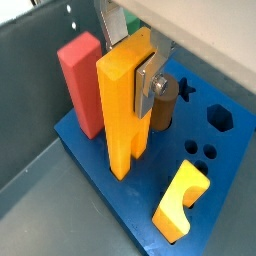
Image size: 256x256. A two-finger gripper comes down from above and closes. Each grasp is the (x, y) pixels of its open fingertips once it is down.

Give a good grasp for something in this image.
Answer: [[157, 184], [189, 219]]

